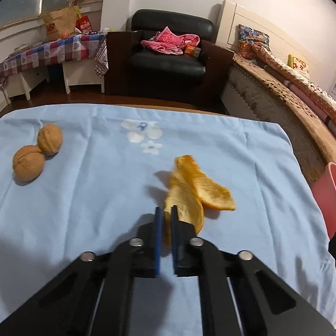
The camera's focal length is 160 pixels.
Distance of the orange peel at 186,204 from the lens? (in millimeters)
132
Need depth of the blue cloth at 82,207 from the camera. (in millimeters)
121
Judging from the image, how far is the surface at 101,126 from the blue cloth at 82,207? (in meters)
0.10
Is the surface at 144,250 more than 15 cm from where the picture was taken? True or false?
False.
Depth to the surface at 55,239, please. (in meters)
0.10
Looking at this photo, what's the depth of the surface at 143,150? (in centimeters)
17
